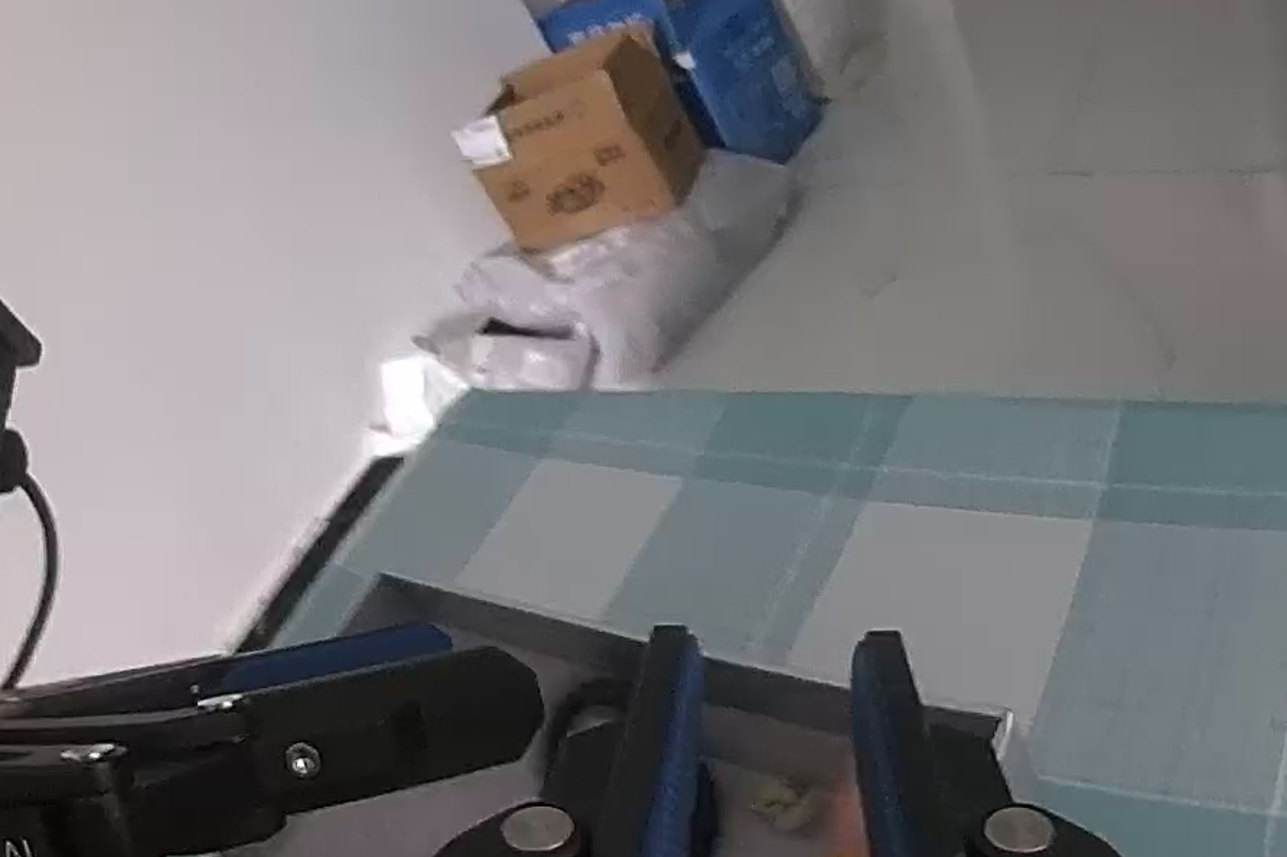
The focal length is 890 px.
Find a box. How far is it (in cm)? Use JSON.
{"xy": [587, 142], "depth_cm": 109.3}
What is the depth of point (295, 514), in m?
1.040
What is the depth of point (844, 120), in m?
1.455
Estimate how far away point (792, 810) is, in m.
0.193
